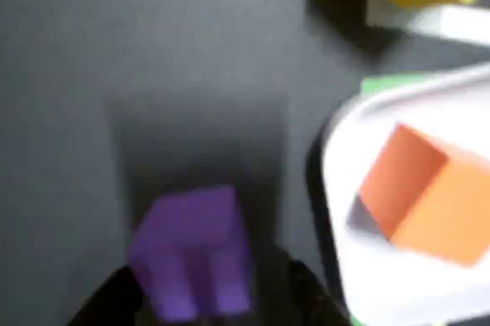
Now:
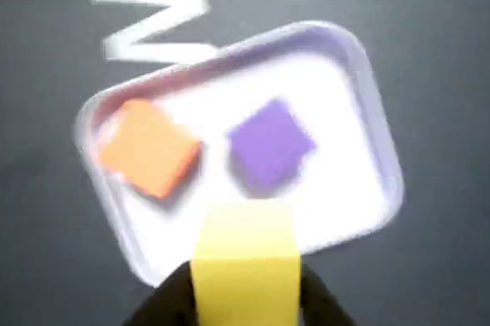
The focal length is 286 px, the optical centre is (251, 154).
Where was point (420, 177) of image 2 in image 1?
out of view
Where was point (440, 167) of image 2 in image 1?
out of view
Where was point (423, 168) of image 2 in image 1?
out of view
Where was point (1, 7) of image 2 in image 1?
out of view
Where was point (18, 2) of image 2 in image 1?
out of view
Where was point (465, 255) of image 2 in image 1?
out of view
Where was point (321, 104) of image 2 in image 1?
out of view
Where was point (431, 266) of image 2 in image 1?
out of view
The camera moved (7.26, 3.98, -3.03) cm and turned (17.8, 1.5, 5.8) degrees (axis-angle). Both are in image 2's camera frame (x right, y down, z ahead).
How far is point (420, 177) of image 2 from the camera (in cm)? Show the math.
Match in image 1: out of view, so can't triangulate
Depth ~ 14.8 cm
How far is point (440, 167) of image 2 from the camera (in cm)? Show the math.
Match in image 1: out of view, so can't triangulate
Depth ~ 14.7 cm
